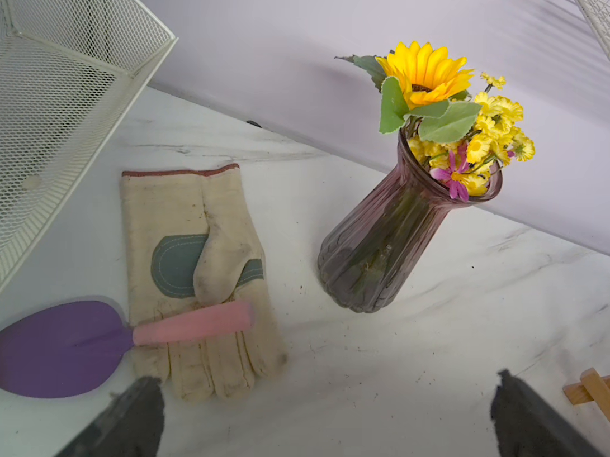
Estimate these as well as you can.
> Figure out the distance from the fingertips to the beige glove at column 193, row 245.
about 343 millimeters
